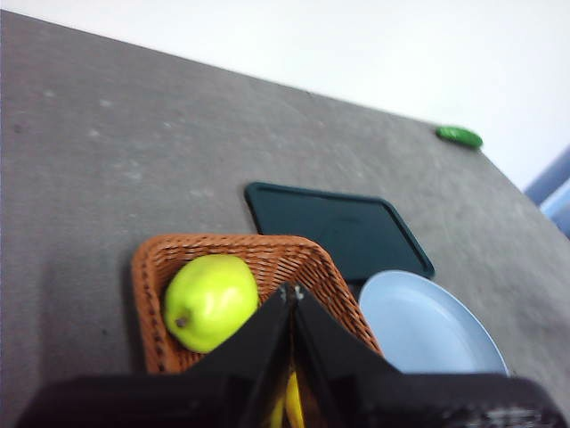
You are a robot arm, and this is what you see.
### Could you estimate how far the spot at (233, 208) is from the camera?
50.6 cm

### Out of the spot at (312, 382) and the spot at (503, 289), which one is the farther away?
the spot at (503, 289)

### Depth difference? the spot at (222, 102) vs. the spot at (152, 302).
39.5 cm

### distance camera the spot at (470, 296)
60.1 cm

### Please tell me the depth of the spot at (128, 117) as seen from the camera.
54.1 cm

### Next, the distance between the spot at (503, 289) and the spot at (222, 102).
55.6 cm

